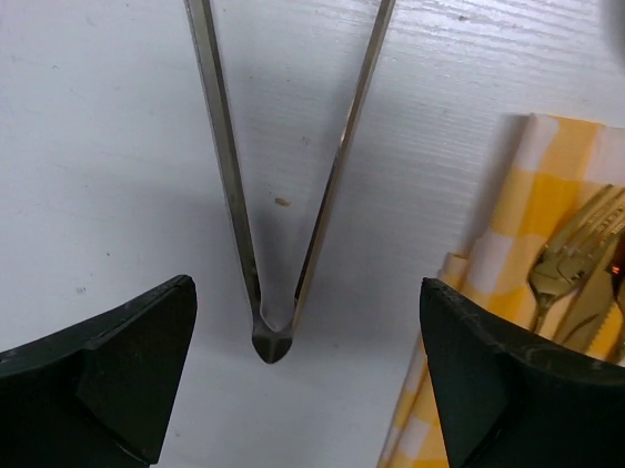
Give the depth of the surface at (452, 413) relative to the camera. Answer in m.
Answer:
Around 0.109 m.
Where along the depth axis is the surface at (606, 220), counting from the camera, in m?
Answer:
I'd estimate 0.172 m.
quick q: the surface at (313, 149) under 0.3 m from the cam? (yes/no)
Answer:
Yes
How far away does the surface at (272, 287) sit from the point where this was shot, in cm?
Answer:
Close to 21.3 cm.
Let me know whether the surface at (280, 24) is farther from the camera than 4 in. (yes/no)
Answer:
Yes
